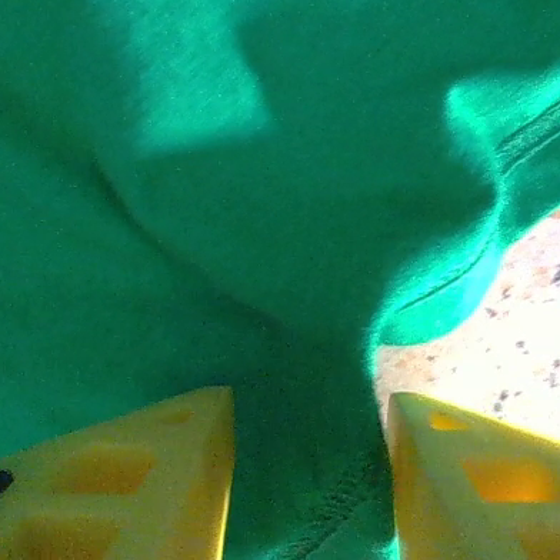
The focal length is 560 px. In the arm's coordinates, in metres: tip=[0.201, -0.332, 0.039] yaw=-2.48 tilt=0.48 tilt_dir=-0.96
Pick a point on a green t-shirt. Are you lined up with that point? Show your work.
Green t-shirt: pixel (190, 130)
Spot straight below the gripper: (309, 401)
Gap right in the picture ≈ -0.022 m
Gap up in the picture ≈ 0.050 m
Picture right, in the arm's axes = (cos(yaw), sin(yaw)) = (cos(-2.48), sin(-2.48)) = (-0.789, -0.614)
Picture up, in the arm's axes = (-sin(yaw), cos(yaw)) = (0.614, -0.789)
Move = gap right × picture right + gap up × picture up = -0.022 × (-0.789, -0.614) + 0.050 × (0.614, -0.789) = (0.048, -0.026) m
Goal = tip + move = (0.201, -0.332) + (0.048, -0.026) = (0.249, -0.358) m
Length of the move = √(0.048² + (-0.026)²) = 0.055 m
Lined up (within 0.02 m)? 0.055 ≥ 0.02, so no
